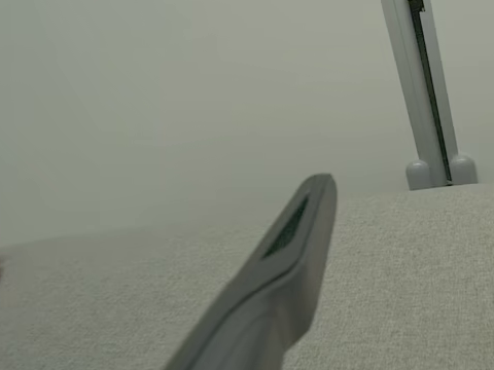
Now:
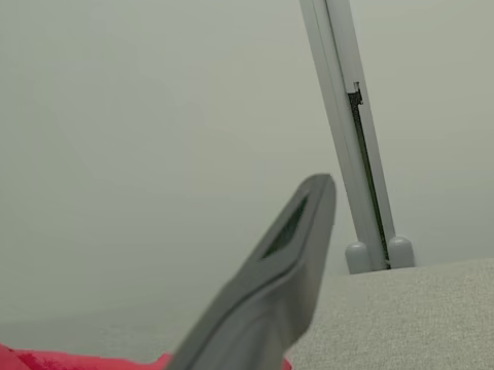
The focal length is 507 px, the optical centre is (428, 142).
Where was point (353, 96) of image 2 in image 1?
[414, 2]
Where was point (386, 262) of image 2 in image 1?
[447, 180]
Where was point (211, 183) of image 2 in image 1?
[267, 98]
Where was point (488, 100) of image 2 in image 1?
out of view
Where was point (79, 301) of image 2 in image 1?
[145, 215]
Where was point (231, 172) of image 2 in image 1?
[286, 86]
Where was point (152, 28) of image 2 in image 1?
out of view
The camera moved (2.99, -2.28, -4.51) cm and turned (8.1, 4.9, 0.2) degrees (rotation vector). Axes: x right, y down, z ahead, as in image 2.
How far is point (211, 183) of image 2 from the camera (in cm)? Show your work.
In image 1: (267, 98)
Lens distortion: small
Without the rotation = (267, 98) rotated by (-8.1, -4.9, -0.2) degrees = (218, 170)
Parallax in y = 170 - 183 = -13 px
Pixels from centre = 170 - 142 = 28 px
Depth = (focal length · move down - pixels from centre · move ahead) / parallax = (507 · (-2.28) - 28 · (-4.51)) / (-13) = (-1155.96 - (-126.28)) / (-13) = -1029.68 / (-13) = 79.2 cm
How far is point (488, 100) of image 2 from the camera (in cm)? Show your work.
In image 1: out of view, so can't triangulate
Depth ≈ 73.6 cm
